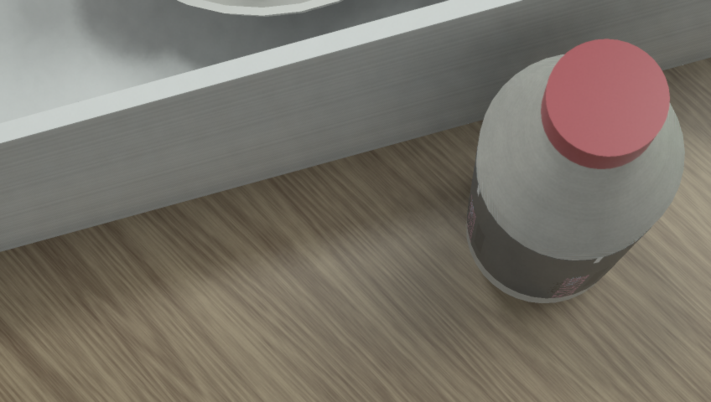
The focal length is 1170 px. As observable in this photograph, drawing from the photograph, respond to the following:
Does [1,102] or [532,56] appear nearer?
[532,56]

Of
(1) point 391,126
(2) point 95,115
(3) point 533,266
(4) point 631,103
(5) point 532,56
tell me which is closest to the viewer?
(4) point 631,103

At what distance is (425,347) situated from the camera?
444 mm

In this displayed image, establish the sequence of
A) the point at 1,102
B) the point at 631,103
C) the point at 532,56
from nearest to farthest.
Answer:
the point at 631,103, the point at 532,56, the point at 1,102

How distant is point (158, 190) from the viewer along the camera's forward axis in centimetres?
43.7

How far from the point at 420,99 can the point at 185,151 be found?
0.276 feet

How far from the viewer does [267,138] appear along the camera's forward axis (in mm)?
411

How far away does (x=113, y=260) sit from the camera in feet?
1.505

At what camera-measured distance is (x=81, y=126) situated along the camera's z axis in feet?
1.148

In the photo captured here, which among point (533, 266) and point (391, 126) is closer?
point (533, 266)

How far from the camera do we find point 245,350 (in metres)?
0.448

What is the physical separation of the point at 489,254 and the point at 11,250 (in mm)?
191

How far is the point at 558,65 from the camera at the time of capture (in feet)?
0.949

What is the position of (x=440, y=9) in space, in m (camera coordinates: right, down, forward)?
(0.025, -0.056, 0.346)

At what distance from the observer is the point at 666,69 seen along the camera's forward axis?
0.461 meters

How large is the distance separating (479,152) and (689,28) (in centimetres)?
12.3

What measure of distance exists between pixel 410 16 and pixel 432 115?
3.76 inches

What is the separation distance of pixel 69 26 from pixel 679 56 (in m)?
0.243

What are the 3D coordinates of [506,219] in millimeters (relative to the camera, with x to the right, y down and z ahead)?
(43, 5, 335)

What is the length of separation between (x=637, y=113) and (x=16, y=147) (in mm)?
183

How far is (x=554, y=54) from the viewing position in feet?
1.324

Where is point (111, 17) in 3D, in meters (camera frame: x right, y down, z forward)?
(-0.099, -0.075, 0.477)

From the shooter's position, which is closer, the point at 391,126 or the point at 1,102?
the point at 391,126
